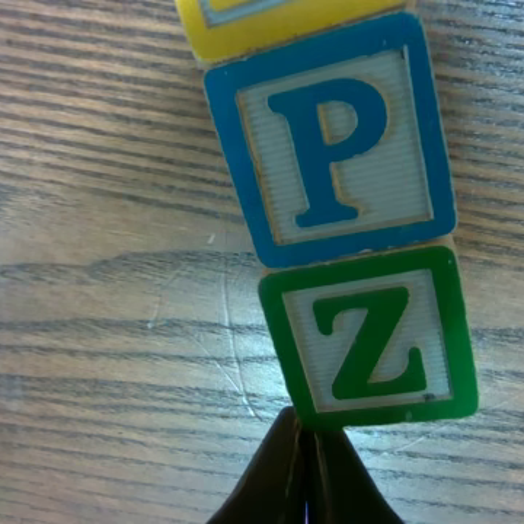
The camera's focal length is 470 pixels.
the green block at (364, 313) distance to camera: 7.3 cm
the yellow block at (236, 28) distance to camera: 6.2 cm
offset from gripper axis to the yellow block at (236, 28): 0.9 cm to the left and 7.3 cm up
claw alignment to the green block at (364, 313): 1.0 cm to the right and 3.3 cm up
